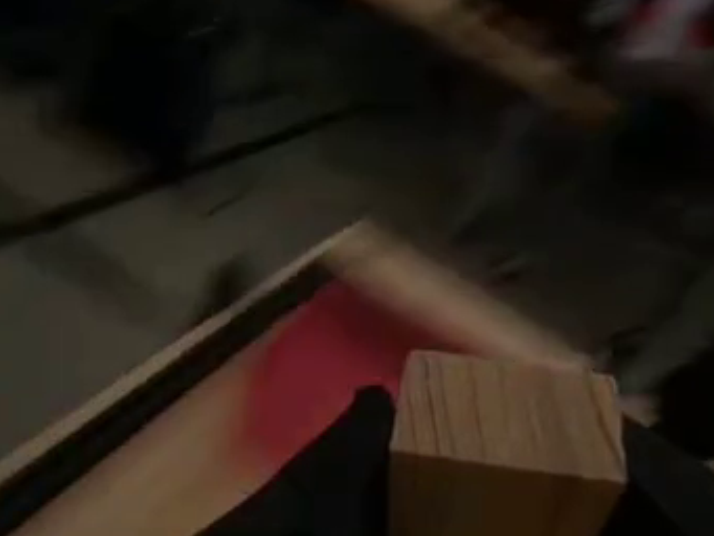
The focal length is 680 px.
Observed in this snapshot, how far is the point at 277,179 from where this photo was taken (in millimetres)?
2755

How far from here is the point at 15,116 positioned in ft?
7.977

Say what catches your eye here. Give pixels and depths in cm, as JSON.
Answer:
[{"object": "tan wooden block", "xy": [501, 490], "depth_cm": 7.5}]

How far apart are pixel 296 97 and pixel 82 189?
1531mm

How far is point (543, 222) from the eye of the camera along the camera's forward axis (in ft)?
10.001

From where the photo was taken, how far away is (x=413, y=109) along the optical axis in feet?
12.238

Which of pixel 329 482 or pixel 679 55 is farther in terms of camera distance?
pixel 679 55

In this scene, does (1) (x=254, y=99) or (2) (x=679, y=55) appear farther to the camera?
(1) (x=254, y=99)

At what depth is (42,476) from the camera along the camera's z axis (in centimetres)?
41.5

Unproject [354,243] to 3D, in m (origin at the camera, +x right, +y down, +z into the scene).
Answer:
(-0.001, -0.027, 0.789)

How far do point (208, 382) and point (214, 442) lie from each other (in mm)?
61

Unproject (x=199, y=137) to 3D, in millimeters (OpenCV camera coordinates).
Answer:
(-559, -468, 2533)

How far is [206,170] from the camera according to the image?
2613 millimetres

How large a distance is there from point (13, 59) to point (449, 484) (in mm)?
2893

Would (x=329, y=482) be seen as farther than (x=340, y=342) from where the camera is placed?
No

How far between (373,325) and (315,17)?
11.476 ft

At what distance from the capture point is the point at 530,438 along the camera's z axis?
76 mm

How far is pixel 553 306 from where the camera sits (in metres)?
2.635
